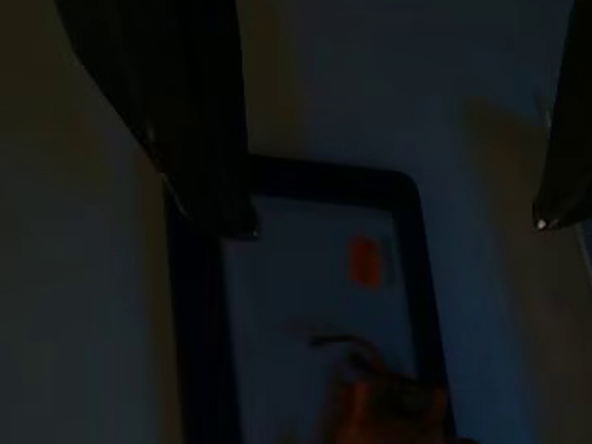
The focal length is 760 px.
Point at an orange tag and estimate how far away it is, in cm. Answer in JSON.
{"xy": [366, 252], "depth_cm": 17.6}
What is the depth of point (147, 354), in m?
0.150
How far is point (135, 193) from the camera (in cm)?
15.3
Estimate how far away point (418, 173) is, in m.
0.191
